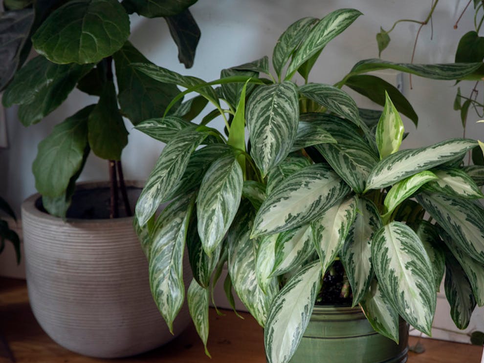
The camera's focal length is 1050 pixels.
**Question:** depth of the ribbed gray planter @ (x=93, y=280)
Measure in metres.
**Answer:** Roughly 1.952 metres

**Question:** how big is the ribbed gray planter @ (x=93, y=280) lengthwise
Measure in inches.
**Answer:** Roughly 13.9 inches

